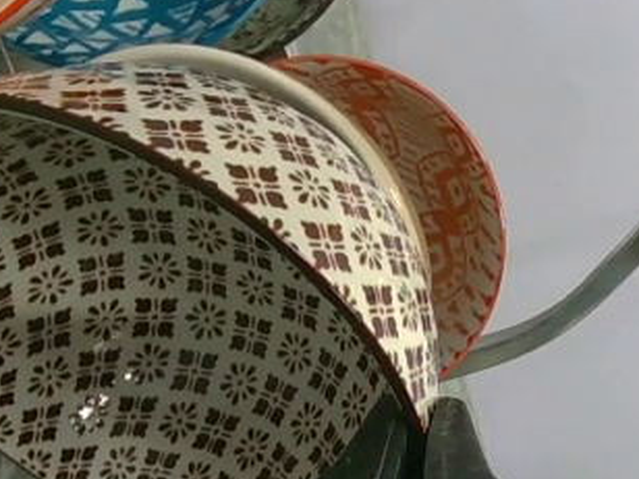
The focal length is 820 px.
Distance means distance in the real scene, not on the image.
[INFO] range the point at column 216, row 448 to the point at column 148, row 61: 8 cm
[INFO] range the point at column 129, row 446 to the point at column 57, row 345: 3 cm
[INFO] range the point at column 337, row 23 to the point at column 627, row 477: 39 cm
